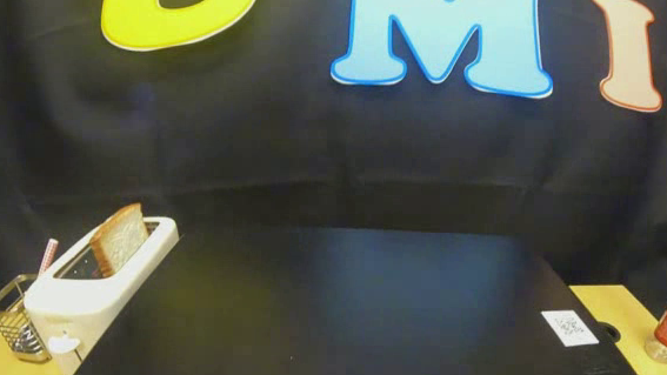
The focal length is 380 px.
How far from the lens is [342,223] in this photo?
58.3 cm

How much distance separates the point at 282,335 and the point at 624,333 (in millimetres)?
550

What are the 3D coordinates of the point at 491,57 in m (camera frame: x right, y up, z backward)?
(0.235, 0.248, -0.526)

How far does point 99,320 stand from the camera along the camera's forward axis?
0.816 feet

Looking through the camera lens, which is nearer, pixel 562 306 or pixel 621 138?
pixel 562 306

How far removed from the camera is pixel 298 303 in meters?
0.219

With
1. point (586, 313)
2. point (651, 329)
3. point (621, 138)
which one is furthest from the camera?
point (621, 138)

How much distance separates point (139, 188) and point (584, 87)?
2.491 ft

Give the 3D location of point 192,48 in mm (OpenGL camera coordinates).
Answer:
(-212, 254, -514)

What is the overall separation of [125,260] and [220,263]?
153mm

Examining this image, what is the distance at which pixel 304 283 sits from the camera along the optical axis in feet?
0.799

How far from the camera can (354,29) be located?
51.9 cm

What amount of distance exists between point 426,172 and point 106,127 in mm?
515

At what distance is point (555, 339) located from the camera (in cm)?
17.7

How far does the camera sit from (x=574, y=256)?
0.606 metres

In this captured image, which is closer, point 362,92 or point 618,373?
point 618,373

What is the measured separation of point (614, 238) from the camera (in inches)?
23.49

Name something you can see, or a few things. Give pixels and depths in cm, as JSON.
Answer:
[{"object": "toaster oven", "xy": [346, 332], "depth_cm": 19.1}]
